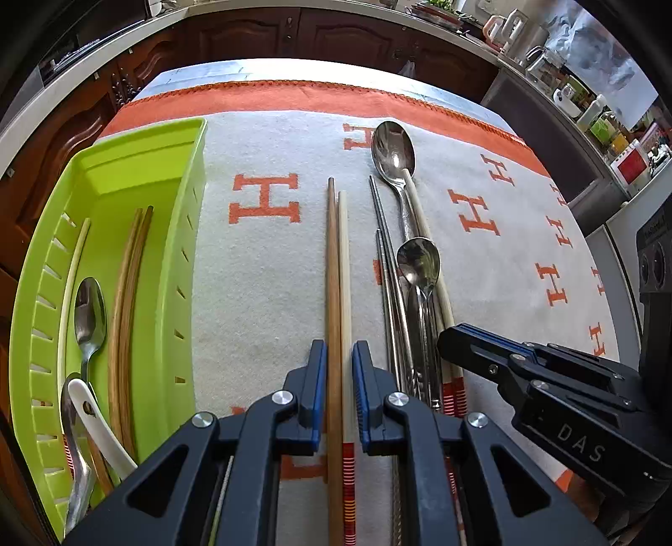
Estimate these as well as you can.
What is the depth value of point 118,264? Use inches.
5 in
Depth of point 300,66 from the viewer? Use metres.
0.28 m
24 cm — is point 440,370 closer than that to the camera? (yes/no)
yes
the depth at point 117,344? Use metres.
0.10 m
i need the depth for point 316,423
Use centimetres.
7 cm
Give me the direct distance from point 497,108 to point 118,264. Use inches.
44 in
